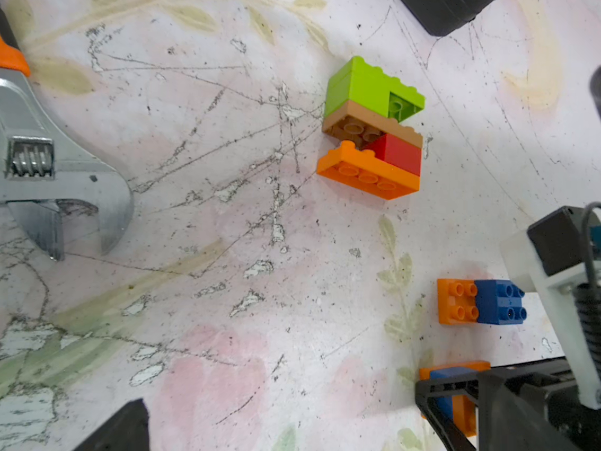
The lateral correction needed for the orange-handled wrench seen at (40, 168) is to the left.
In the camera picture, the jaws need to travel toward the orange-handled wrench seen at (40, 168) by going up.
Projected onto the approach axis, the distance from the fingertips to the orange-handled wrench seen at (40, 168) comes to 8.3 cm.
